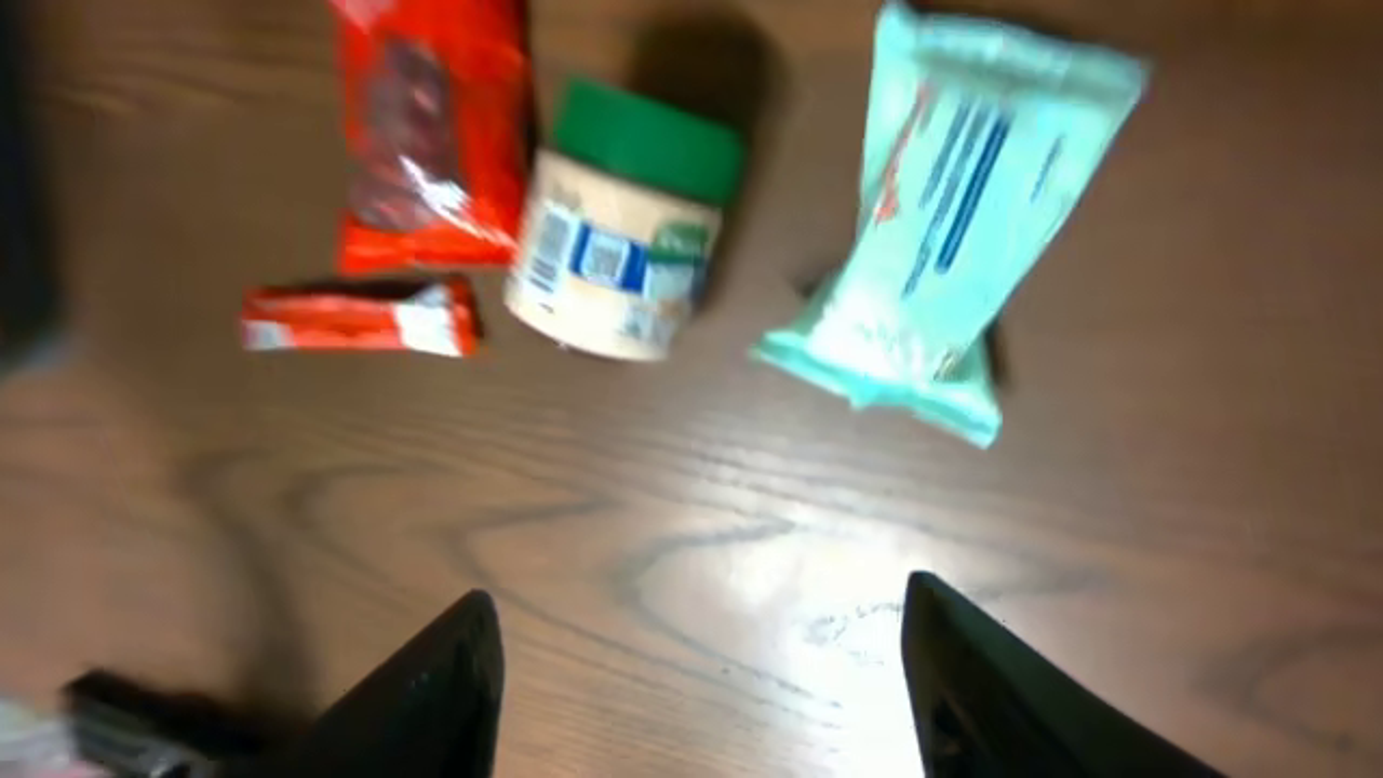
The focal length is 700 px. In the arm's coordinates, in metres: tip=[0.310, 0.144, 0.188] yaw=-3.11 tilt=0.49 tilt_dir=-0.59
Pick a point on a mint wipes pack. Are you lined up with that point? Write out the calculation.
Mint wipes pack: at (949, 217)
Spot straight below the gripper: (888, 407)
Offset right in the picture: about 0.020 m
Offset up in the picture: about 0.069 m
Picture right, in the arm's axes = (cos(yaw), sin(yaw)) = (cos(-3.11), sin(-3.11)) = (-1.000, -0.032)
Picture up, in the arm's axes = (-sin(yaw), cos(yaw)) = (0.032, -1.000)
Move = offset right * picture right + offset up * picture up = 0.020 * (-1.000, -0.032) + 0.069 * (0.032, -1.000) = (-0.018, -0.070) m
Goal = tip + move = (0.310, 0.144) + (-0.018, -0.070) = (0.292, 0.074) m
Distance to move = sqrt((-0.018)^2 + (-0.070)^2) = 0.072 m
Lined up (within 0.02 m)? 0.072 >= 0.02, so no
